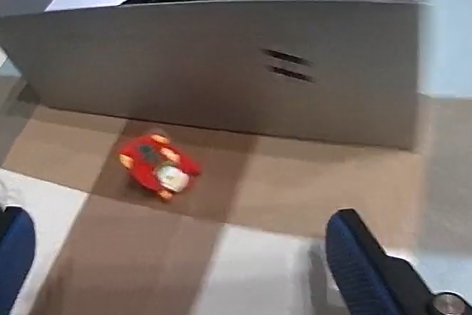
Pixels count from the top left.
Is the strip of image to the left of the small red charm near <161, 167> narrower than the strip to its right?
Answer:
Yes.
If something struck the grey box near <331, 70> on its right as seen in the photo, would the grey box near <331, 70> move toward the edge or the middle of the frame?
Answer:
The middle.
